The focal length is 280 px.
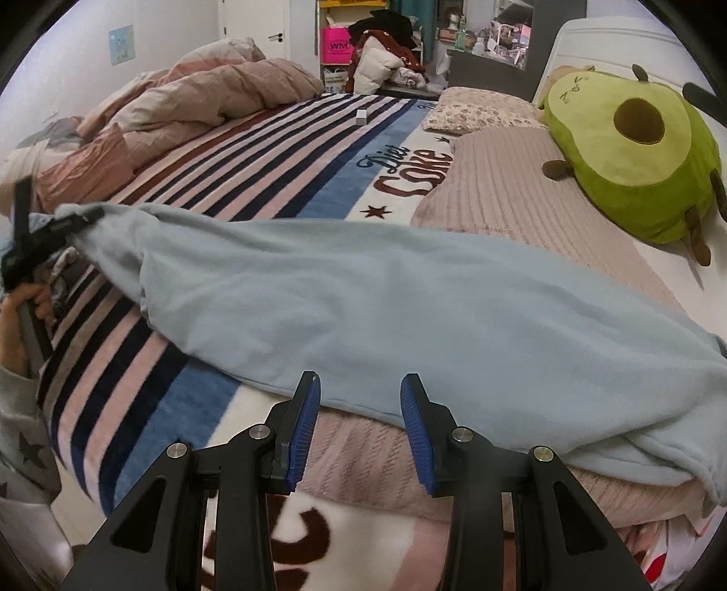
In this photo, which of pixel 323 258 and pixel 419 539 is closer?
pixel 419 539

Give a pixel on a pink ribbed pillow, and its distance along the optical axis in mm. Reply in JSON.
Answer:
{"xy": [500, 196], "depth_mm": 264}

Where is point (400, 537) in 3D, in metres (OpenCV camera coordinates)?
(0.028, 0.144, 0.132)

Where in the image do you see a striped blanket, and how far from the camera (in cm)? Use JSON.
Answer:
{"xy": [255, 172], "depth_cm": 45.4}

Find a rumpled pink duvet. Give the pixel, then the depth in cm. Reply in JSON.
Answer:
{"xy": [204, 95], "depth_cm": 54.6}

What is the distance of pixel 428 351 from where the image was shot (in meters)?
0.163

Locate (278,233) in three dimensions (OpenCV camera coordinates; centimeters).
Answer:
(-8.3, -8.0, 28.1)

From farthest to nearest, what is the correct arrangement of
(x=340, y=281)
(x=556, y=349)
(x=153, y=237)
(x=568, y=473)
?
(x=153, y=237) → (x=340, y=281) → (x=556, y=349) → (x=568, y=473)

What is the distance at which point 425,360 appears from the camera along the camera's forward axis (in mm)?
160

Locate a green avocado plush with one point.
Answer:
(636, 159)

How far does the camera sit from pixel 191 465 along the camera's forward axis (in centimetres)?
6.2

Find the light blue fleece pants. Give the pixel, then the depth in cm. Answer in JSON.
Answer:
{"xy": [364, 300], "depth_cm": 20.9}

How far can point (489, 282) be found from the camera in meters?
0.171

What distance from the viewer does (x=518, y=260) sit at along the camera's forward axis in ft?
0.586

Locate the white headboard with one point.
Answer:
[591,41]

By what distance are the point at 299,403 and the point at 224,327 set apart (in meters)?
0.162

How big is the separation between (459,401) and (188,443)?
201 mm

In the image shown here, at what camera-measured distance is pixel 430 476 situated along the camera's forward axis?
0.066 meters

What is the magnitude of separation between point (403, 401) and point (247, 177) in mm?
487

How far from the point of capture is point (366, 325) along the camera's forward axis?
19.5 centimetres

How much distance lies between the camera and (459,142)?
0.444 metres

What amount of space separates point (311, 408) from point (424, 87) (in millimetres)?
1934

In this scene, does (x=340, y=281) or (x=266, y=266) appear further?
(x=266, y=266)
